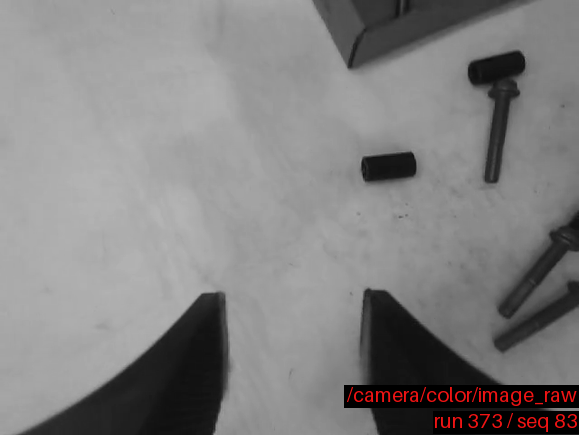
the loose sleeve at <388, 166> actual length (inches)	1.4
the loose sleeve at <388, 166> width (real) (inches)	0.7
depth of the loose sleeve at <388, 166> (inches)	11.9
